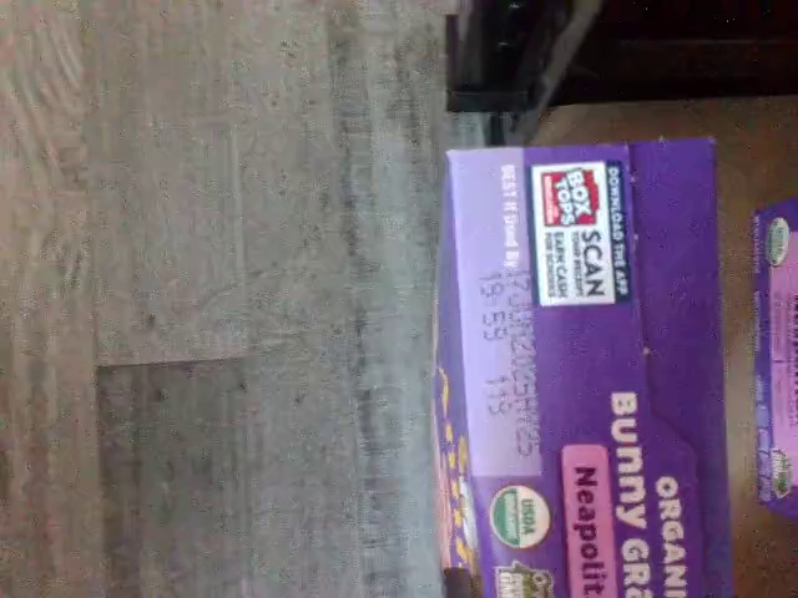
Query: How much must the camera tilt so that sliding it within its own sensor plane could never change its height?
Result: 4 deg
